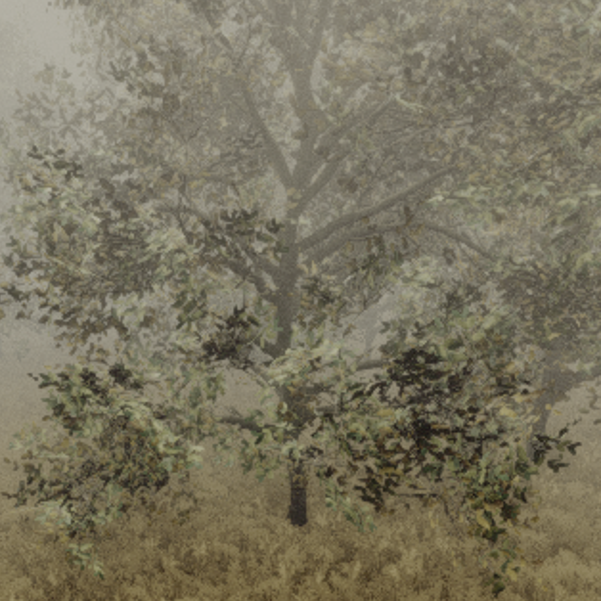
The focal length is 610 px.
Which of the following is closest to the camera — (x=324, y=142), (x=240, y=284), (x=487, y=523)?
(x=487, y=523)

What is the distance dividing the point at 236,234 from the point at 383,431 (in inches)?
132

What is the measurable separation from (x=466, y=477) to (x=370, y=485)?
172 cm

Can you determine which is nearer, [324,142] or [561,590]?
[561,590]

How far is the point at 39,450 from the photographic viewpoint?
30.2 ft

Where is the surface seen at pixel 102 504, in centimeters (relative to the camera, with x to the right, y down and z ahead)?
(-458, 471, 1308)

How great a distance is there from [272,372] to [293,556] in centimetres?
412

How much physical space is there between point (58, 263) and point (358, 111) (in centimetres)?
671

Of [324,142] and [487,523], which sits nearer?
[487,523]

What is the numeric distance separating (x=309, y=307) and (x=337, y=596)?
4269mm

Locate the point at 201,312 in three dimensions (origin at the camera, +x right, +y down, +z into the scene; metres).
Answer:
(-1.38, 0.21, 8.36)

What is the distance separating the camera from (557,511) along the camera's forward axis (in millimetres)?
11539

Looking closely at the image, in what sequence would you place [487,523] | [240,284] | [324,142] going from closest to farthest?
[487,523] < [240,284] < [324,142]

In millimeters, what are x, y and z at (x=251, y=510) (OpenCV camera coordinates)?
(-1029, 4404, 12233)

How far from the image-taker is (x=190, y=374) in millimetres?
8650

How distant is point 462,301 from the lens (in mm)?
9900

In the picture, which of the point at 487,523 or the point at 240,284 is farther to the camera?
the point at 240,284

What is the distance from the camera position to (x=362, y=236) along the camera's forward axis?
37.1 feet

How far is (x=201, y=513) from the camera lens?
38.4 feet

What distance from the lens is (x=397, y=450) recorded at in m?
7.76

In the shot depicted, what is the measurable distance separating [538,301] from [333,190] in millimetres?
5561

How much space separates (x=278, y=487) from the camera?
13811 millimetres

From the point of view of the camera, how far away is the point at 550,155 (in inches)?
333
